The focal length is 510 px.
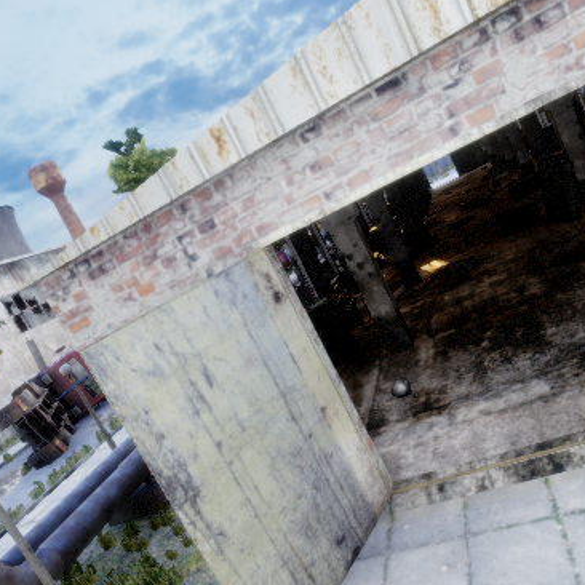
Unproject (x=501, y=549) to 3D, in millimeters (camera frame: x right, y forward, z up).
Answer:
(2243, 5384, -2767)

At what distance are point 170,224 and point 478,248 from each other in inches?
563

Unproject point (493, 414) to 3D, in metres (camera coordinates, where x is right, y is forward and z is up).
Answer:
(3.07, 7.75, -1.88)

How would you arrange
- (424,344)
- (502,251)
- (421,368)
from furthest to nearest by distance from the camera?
(502,251) → (424,344) → (421,368)

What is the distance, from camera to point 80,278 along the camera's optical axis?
7.42 metres

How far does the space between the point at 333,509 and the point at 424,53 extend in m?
5.22

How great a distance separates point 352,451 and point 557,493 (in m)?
2.41

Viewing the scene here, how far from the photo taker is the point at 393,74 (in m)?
5.63

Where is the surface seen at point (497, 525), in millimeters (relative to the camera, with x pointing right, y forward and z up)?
(2345, 5729, -2664)

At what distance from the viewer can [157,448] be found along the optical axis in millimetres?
4661

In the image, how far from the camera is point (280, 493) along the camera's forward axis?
18.2ft

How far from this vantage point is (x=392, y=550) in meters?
6.14

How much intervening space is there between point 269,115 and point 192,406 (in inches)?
130

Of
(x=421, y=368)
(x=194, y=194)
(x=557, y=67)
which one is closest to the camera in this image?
(x=557, y=67)

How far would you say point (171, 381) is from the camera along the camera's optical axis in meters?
4.97

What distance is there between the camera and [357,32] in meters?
5.39

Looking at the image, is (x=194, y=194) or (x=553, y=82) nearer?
(x=553, y=82)

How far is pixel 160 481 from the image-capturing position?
459cm

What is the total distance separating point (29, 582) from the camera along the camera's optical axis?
24.4ft

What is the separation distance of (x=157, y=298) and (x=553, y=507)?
18.2 ft

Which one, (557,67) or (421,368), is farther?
(421,368)

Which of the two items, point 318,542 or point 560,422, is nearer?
point 318,542

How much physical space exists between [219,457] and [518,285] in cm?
1008
